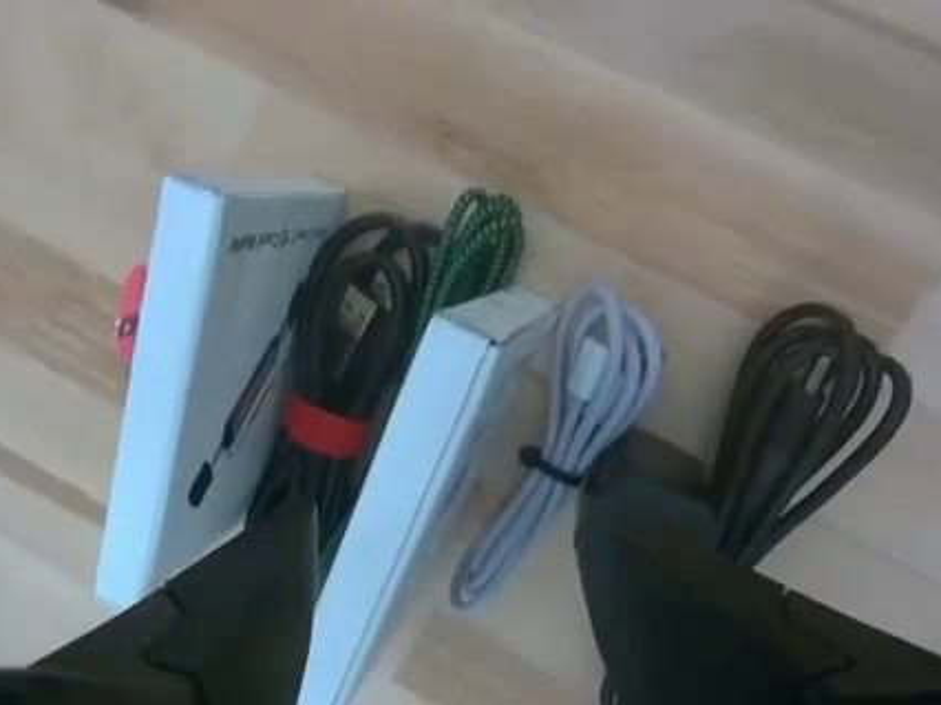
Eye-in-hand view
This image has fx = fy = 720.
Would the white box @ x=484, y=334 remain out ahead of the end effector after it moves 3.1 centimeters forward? Yes.
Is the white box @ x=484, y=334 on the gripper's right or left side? Right.
